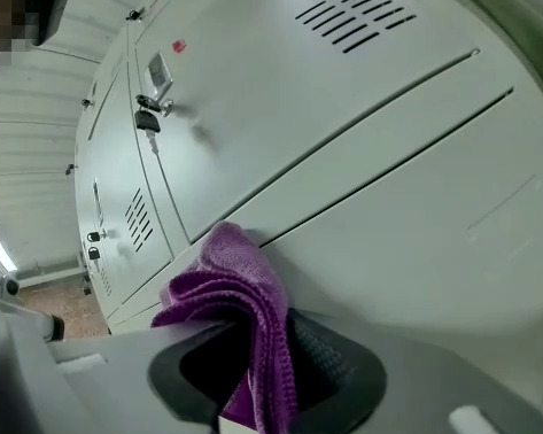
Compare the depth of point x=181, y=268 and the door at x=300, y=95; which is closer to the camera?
It's the door at x=300, y=95.
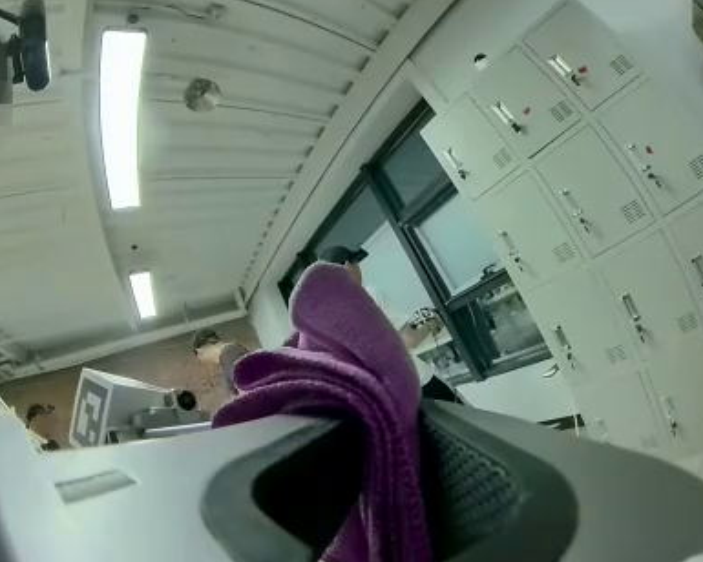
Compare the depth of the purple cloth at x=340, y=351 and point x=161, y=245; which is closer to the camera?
It's the purple cloth at x=340, y=351.
